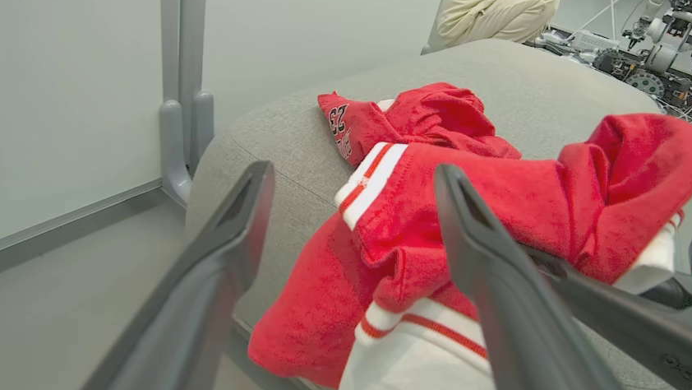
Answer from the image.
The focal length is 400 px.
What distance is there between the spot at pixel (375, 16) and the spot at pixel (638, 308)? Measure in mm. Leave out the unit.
1050
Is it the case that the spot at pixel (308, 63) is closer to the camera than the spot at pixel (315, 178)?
no
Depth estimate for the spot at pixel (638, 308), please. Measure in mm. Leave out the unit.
145
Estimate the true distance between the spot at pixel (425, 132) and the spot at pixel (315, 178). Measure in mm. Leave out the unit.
124
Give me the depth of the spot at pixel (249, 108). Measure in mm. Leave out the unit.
858
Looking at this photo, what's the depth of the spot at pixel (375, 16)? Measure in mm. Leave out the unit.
1053
